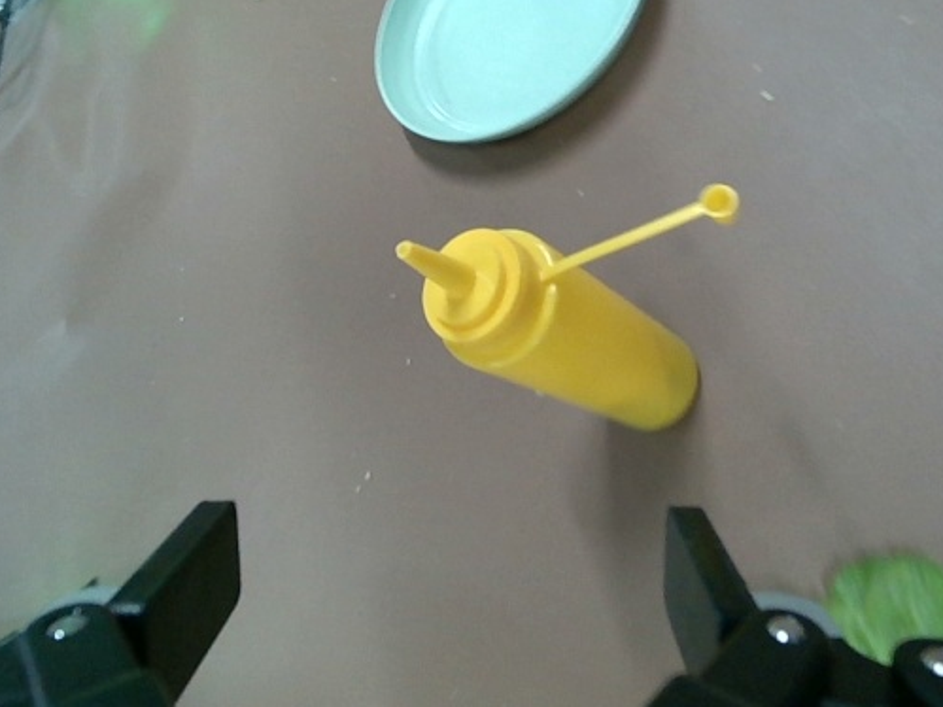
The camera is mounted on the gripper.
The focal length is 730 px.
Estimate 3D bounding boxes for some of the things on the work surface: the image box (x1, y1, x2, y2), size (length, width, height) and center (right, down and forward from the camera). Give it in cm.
- yellow squeeze bottle: [397, 185, 739, 431]; [9.3, 4.1, 16.0]; [6.3, -1.8, 26.6] cm

